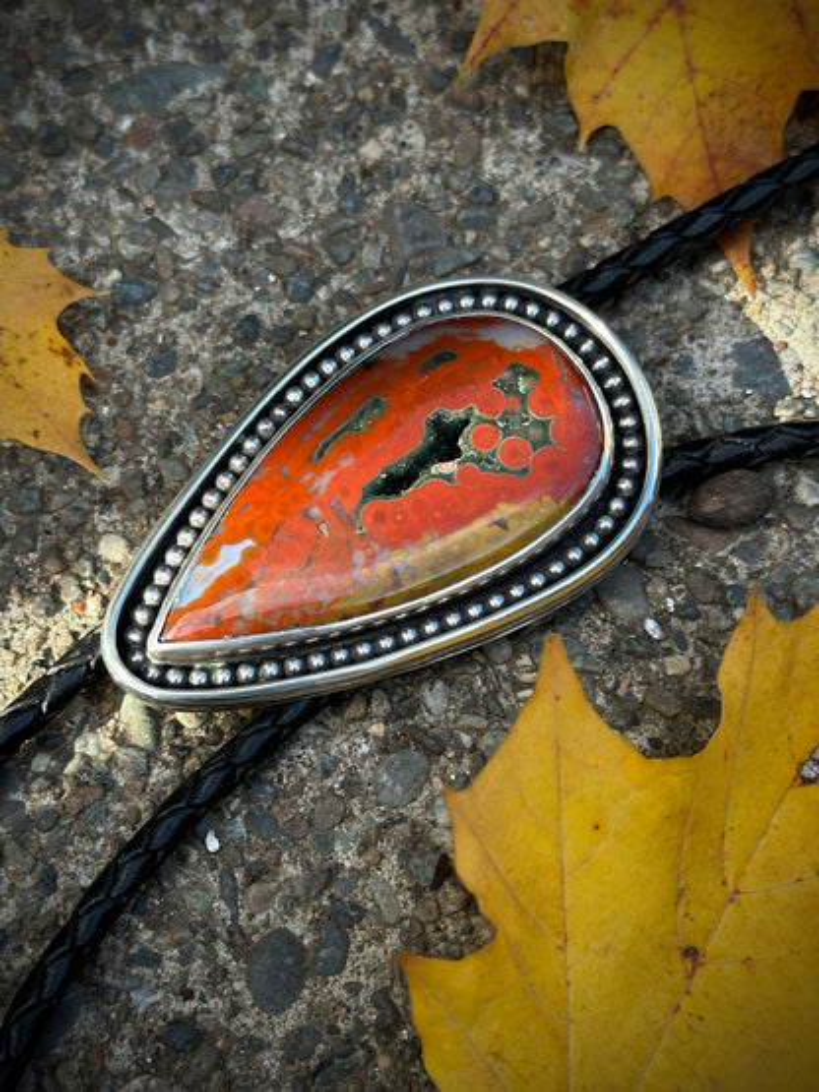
Q1. I want to know how far the embedded pebble seen at (276, 970) is from the camera. Measure in cm.
A1. 17.5

Q2. How long does the silver bezel setting seen at (422, 616) measure from end to end, in cm?
A2. 6.4

Q3. Longest side of the ocean jasper stone seen at (398, 485) — how long, in cm?
A3. 5.2

